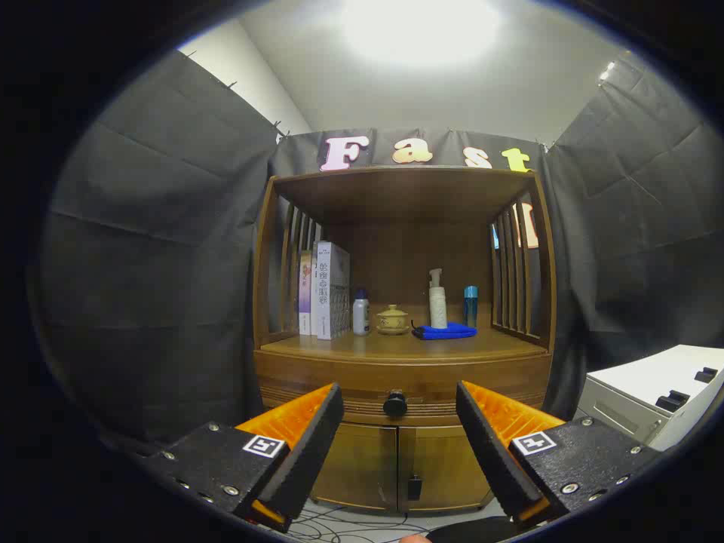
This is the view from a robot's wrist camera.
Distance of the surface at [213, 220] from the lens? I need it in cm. approx. 95.6cm
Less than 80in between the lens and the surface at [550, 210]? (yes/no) yes
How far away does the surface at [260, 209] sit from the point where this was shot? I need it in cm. approx. 124.3cm
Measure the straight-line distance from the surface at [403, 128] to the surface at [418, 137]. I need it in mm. approx. 157mm
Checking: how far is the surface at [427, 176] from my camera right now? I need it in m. approx. 0.438m
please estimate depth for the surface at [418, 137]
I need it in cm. approx. 135.6cm
